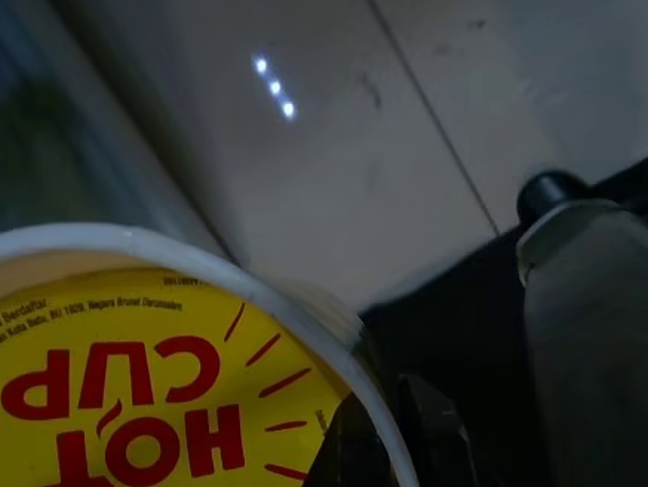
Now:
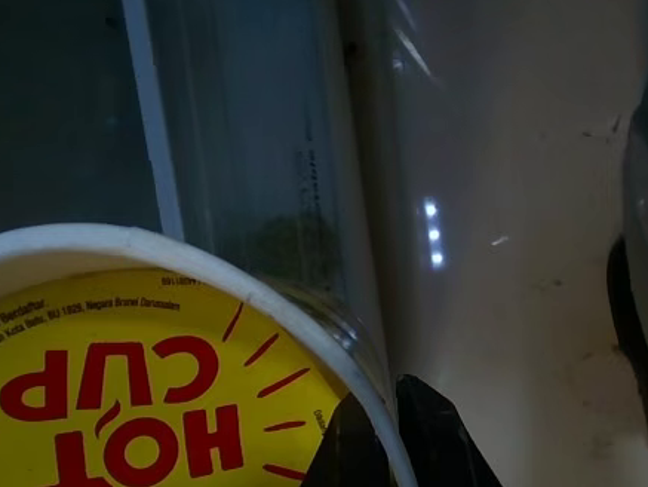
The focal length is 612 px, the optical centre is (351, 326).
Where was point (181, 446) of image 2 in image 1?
moved
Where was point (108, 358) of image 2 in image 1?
on the gripper
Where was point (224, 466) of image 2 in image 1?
moved
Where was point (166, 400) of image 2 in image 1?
moved
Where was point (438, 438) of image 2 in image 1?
on the gripper
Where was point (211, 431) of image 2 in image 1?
moved
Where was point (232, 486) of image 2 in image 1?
moved
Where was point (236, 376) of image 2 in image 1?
moved
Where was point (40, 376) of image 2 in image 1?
on the gripper
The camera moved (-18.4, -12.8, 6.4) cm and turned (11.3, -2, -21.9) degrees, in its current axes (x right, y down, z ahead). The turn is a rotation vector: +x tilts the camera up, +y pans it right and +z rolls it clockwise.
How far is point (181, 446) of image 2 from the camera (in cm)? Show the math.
Match in image 1: it moved, so can't triangulate
Estimated depth ≈ 10.5 cm
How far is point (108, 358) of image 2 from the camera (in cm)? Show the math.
Match in image 1: it moves with the camera, so can't triangulate
Estimated depth ≈ 10.2 cm
